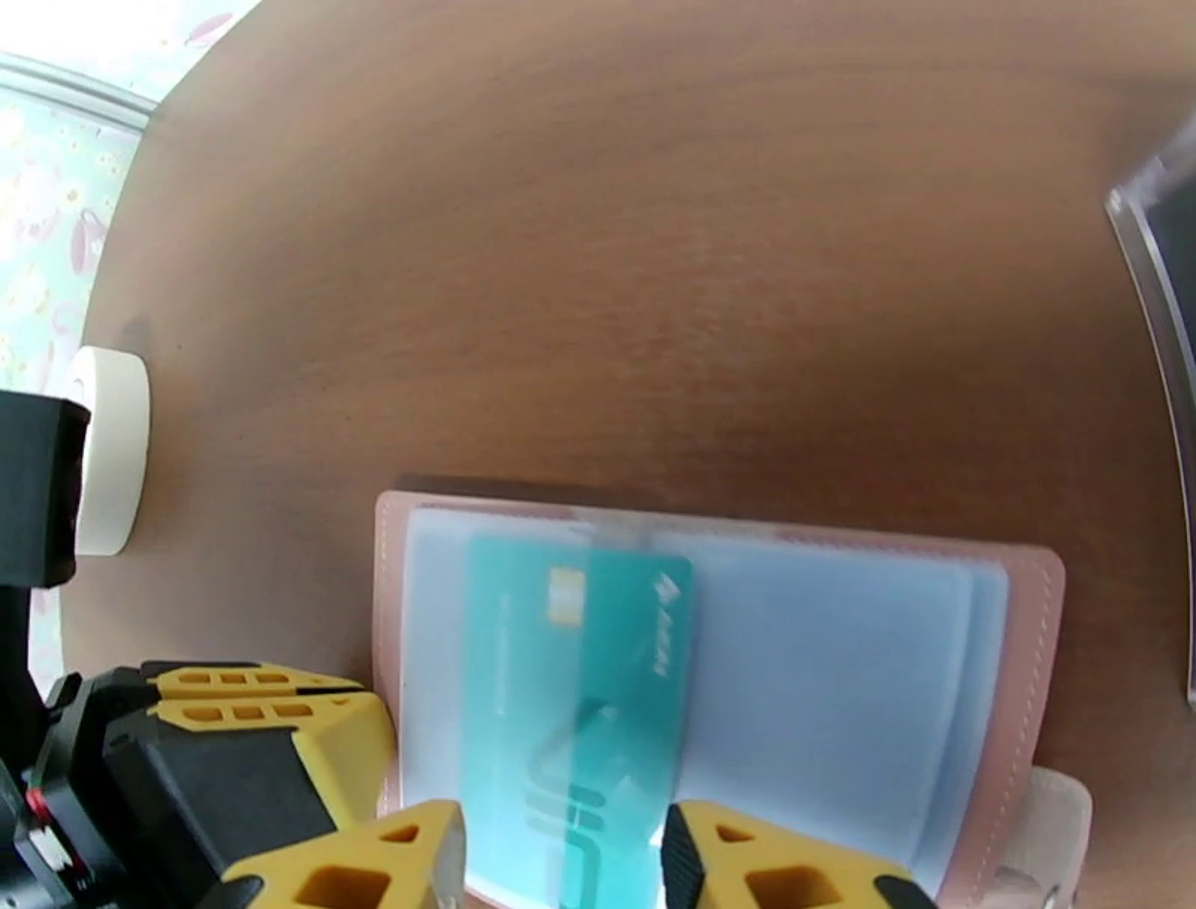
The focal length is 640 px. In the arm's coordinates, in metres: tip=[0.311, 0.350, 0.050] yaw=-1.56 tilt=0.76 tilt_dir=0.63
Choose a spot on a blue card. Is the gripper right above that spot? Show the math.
Blue card: at (579, 633)
Where the gripper would land: (681, 754)
Gap right in the image ≈ -0.023 m
Gap up in the image ≈ 0.024 m
Image right, in the arm's axes = (cos(yaw), sin(yaw)) = (cos(-1.56), sin(-1.56)) = (0.011, -1.000)
Image up, in the arm's axes = (-sin(yaw), cos(yaw)) = (1.000, 0.011)
Move = gap right × image right + gap up × image up = -0.023 × (0.011, -1.000) + 0.024 × (1.000, 0.011) = (0.024, 0.023) m
Goal = tip + move = (0.311, 0.350) + (0.024, 0.023) = (0.335, 0.373) m
Length of the move = √(0.024² + 0.023²) = 0.033 m
Lined up (within 0.02 m)? 0.033 ≥ 0.02, so no
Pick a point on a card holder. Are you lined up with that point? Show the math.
Card holder: at (1023, 576)
Where the gripper would land: (681, 754)
Gap right in the image ≈ 0.068 m
Gap up in the image ≈ 0.034 m
Image right, in the arm's axes = (cos(yaw), sin(yaw)) = (cos(-1.56), sin(-1.56)) = (0.011, -1.000)
Image up, in the arm's axes = (-sin(yaw), cos(yaw)) = (1.000, 0.011)
Move = gap right × image right + gap up × image up = 0.068 × (0.011, -1.000) + 0.034 × (1.000, 0.011) = (0.035, -0.068) m
Goal = tip + move = (0.311, 0.350) + (0.035, -0.068) = (0.346, 0.282) m
Length of the move = √(0.035² + (-0.068)²) = 0.076 m
Lined up (within 0.02 m)? 0.076 ≥ 0.02, so no
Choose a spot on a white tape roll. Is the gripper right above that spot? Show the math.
White tape roll: at (109, 383)
Where the gripper would land: (681, 754)
Gap right in the image ≈ -0.280 m
Gap up in the image ≈ 0.123 m
Image right, in the arm's axes = (cos(yaw), sin(yaw)) = (cos(-1.56), sin(-1.56)) = (0.011, -1.000)
Image up, in the arm's axes = (-sin(yaw), cos(yaw)) = (1.000, 0.011)
Move = gap right × image right + gap up × image up = -0.280 × (0.011, -1.000) + 0.123 × (1.000, 0.011) = (0.120, 0.281) m
Goal = tip + move = (0.311, 0.350) + (0.120, 0.281) = (0.431, 0.631) m
Length of the move = √(0.120² + 0.281²) = 0.306 m
Lined up (within 0.02 m)? 0.306 ≥ 0.02, so no
